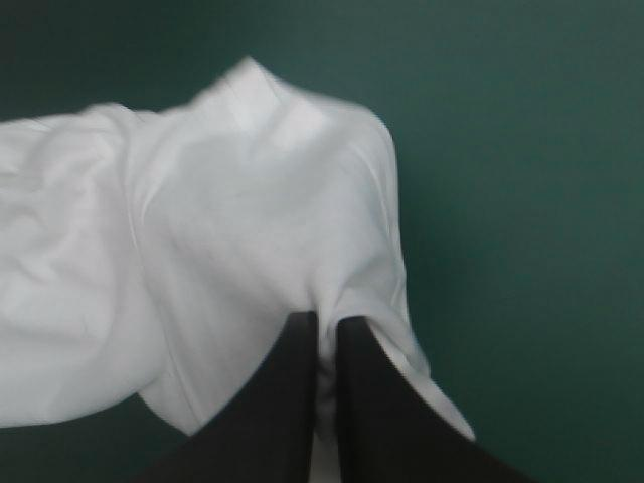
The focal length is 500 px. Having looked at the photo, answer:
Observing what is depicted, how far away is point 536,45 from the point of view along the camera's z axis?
23.2 cm

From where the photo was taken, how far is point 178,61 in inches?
10.22

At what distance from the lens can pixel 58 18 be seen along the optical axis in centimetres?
26.6

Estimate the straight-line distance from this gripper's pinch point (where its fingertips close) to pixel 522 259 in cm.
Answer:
15.7

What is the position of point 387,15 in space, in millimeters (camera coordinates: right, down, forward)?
(32, -97, 240)

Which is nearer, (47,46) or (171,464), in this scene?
(171,464)

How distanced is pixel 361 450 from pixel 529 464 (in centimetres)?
23.2

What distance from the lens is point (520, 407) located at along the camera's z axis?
0.253m

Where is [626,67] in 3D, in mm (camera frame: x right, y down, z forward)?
(138, -68, 227)

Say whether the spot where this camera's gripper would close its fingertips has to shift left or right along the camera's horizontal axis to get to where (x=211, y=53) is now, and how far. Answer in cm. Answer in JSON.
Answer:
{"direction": "left", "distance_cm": 5.8}

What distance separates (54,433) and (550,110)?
12.68 inches

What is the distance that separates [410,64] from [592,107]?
86 mm

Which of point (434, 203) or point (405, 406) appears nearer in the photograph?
point (405, 406)

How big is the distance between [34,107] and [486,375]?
0.280 meters

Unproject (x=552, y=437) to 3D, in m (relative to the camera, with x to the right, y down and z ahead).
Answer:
(0.116, 0.110, 0.251)

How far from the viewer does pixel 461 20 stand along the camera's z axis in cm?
23.5

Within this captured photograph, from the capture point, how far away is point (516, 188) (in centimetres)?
24.1

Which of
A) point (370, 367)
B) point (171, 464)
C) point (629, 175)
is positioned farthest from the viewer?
point (629, 175)

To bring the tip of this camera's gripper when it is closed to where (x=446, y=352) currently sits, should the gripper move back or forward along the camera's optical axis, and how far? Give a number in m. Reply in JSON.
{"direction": "forward", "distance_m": 0.135}

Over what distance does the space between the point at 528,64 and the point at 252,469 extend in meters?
0.226

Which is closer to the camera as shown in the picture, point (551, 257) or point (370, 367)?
point (370, 367)

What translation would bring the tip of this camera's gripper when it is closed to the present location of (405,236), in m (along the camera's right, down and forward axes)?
(0.041, -0.023, 0.130)

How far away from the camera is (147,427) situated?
0.932ft

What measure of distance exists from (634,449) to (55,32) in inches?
14.34

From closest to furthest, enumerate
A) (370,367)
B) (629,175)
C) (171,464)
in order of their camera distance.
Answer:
(171,464)
(370,367)
(629,175)

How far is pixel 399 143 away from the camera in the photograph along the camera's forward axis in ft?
0.811

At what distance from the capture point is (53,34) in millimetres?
267
